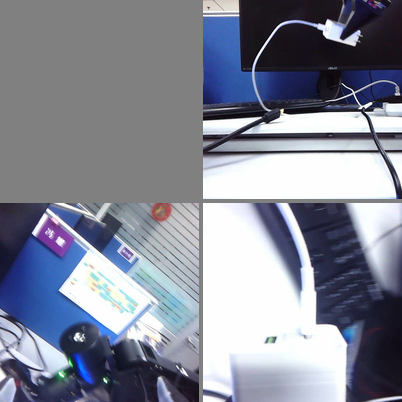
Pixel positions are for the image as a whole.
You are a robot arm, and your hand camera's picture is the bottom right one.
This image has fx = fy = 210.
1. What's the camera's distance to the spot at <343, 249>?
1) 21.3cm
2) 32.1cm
2) 32.1cm
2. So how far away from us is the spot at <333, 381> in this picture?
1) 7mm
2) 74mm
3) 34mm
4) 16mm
2) 74mm
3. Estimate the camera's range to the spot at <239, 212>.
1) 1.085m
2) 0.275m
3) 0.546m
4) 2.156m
2) 0.275m
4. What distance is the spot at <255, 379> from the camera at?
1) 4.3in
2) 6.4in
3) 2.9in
3) 2.9in
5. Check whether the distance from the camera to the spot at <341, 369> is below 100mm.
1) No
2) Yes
2) Yes
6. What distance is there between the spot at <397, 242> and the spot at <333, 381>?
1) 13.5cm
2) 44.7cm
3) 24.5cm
2) 44.7cm
